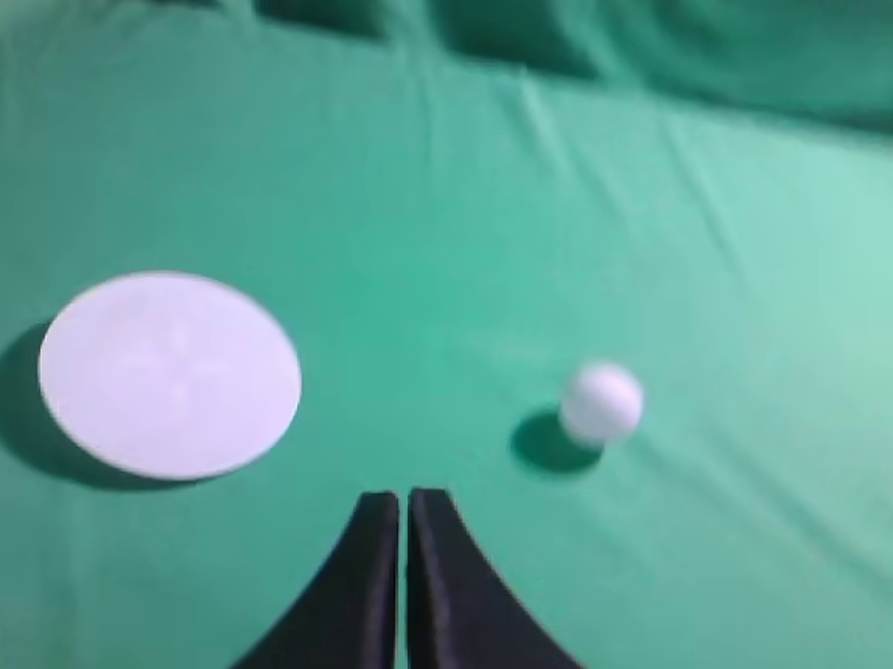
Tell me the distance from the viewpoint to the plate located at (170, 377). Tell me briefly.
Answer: Relative to the camera, the plate located at (170, 377) sits at a depth of 35.8 centimeters.
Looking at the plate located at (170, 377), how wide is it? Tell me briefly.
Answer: From the image, the width of the plate located at (170, 377) is estimated at 11.8 centimeters.
